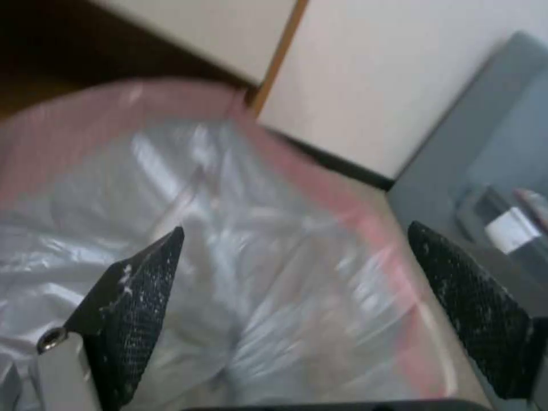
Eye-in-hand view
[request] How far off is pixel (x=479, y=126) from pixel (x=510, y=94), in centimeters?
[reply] 6 cm
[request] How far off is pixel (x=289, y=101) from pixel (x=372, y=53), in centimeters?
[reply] 17 cm
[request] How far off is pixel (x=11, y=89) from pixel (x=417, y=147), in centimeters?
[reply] 81 cm
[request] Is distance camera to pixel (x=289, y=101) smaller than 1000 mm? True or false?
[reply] True
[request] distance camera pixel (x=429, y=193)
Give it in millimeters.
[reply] 614 mm
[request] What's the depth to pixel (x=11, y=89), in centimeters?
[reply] 42 cm
